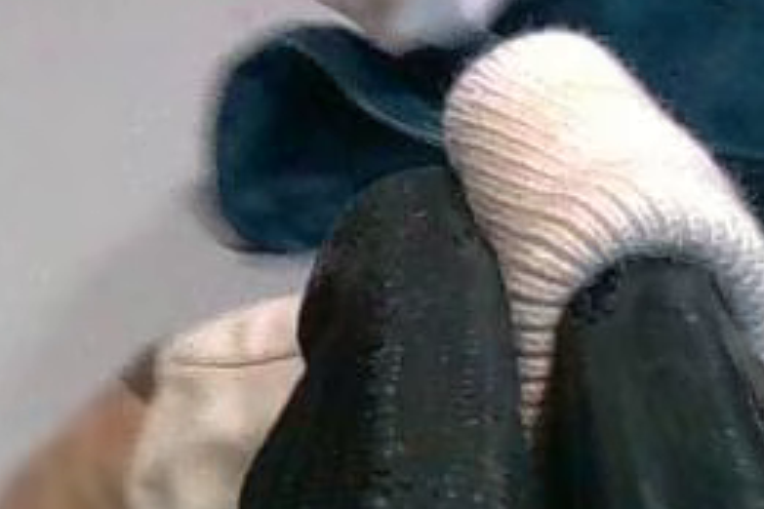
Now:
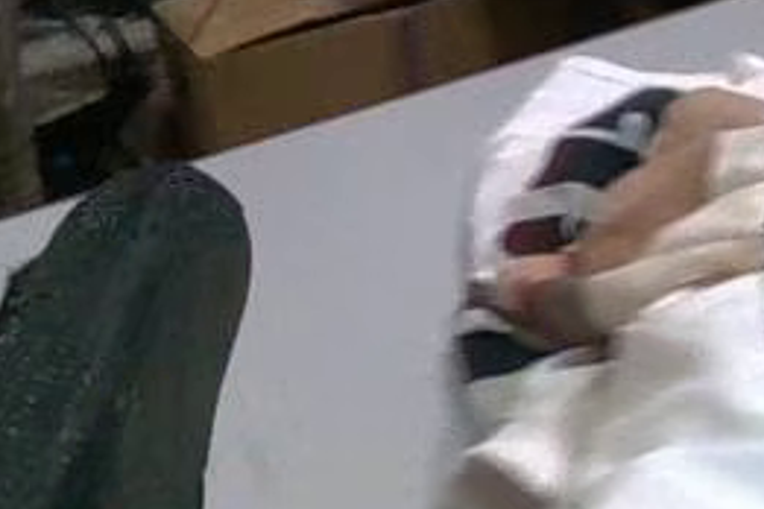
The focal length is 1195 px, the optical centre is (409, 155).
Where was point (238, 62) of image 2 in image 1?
out of view
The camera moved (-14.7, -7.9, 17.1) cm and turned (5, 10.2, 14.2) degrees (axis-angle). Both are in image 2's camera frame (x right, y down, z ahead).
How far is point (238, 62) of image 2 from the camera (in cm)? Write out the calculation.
In image 1: out of view, so can't triangulate
Depth ~ 127.9 cm
